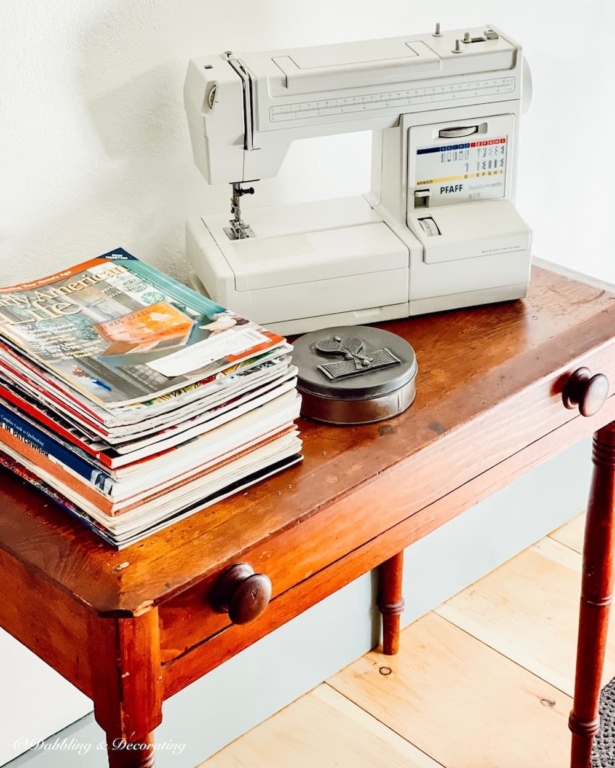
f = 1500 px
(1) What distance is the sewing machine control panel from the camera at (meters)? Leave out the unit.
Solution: 1.68
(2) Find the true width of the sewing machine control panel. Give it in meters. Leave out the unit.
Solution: 0.12
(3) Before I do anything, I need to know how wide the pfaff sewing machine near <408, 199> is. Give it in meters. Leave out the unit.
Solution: 0.37
